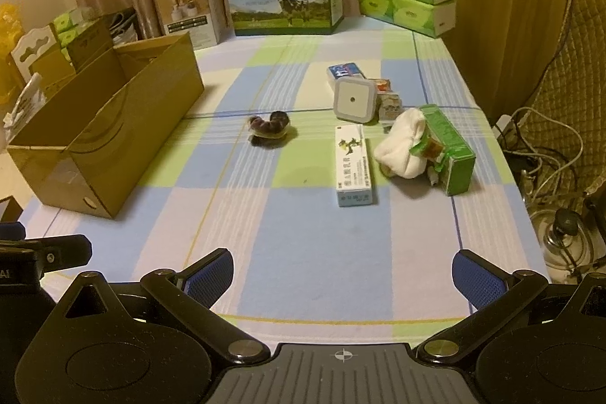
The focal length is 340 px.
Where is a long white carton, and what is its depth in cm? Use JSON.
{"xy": [349, 143], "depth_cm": 43.5}
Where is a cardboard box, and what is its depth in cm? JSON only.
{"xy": [84, 151], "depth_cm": 32.8}
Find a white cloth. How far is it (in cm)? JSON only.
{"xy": [392, 154], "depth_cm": 38.3}
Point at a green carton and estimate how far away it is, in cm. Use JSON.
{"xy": [459, 158], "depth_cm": 35.5}
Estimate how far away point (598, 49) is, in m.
0.613
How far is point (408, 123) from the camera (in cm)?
39.3
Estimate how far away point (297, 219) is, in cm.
38.1
